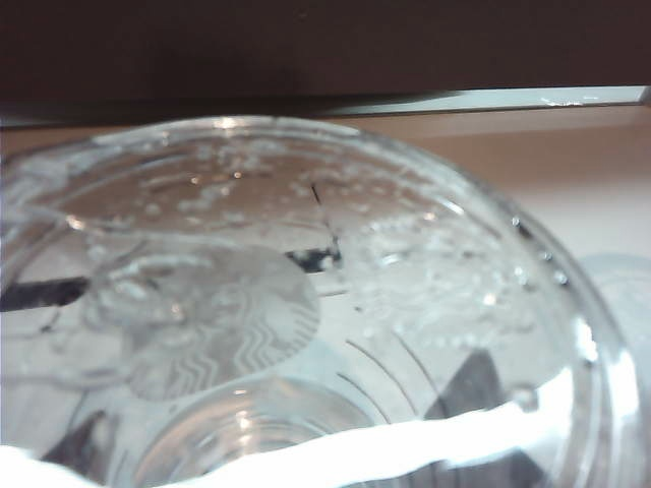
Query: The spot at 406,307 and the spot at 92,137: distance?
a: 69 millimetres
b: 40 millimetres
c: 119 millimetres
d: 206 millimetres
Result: d
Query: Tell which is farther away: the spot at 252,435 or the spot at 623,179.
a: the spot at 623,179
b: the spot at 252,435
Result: a
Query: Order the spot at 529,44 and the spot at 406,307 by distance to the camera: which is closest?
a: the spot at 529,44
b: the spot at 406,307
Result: b
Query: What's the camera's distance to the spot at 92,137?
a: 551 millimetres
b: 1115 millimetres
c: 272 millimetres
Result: c
